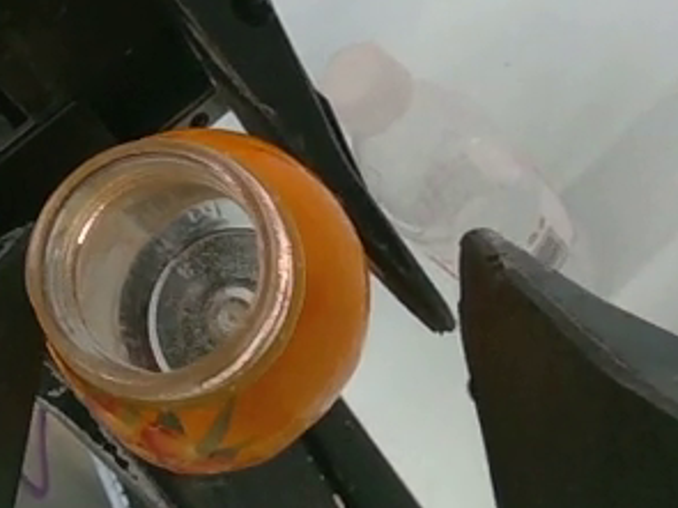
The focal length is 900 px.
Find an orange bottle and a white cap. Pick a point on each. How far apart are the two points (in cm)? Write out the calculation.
Orange bottle: at (196, 272), depth: about 13.4 cm
White cap: at (366, 83), depth: about 33.4 cm
Gap across the image: about 6.4 cm
Depth gap = 33.4 - 13.4 = 20.0 cm
Distance = sqrt(gap across the image^2 + depth gap^2) = sqrt(6.4^2 + 20.0^2) = 21.0 cm
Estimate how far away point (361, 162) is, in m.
0.36
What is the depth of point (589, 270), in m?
0.48
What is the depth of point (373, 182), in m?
0.37
